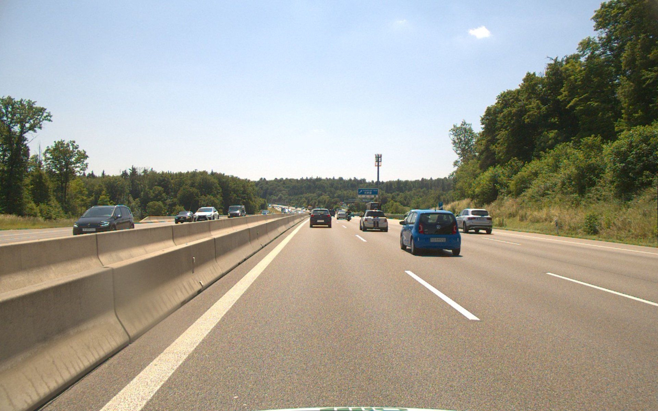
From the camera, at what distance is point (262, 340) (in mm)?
6331

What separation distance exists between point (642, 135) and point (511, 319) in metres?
36.2

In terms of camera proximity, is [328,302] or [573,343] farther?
[328,302]

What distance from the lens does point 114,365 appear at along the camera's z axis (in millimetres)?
5288

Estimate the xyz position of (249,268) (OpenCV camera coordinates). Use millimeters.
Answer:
(-2108, 1558, 13705)

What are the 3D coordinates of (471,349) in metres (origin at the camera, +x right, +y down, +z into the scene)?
(1.46, 1.49, 5.90)

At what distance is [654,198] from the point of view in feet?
114

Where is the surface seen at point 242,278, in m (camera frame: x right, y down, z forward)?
(-1.92, 1.53, 11.58)

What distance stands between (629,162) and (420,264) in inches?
1173

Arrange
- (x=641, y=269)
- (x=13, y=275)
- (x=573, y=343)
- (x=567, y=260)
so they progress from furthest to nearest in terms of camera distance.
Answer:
(x=567, y=260)
(x=641, y=269)
(x=13, y=275)
(x=573, y=343)

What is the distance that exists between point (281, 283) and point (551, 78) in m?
65.4

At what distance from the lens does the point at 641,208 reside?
34112 millimetres

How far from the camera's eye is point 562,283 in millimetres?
11511

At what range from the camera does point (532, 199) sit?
179ft

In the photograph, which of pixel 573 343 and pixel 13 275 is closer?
pixel 573 343

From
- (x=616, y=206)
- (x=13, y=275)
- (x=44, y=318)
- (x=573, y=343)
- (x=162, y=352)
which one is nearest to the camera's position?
(x=44, y=318)

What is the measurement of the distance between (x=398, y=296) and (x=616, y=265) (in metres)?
9.05

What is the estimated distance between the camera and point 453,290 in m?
10.3

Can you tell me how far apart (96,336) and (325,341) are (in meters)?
2.45

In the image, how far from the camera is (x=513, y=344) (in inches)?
248

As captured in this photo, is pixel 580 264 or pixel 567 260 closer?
pixel 580 264

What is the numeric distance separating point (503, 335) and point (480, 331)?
0.33 meters

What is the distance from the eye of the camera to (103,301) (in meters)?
5.70
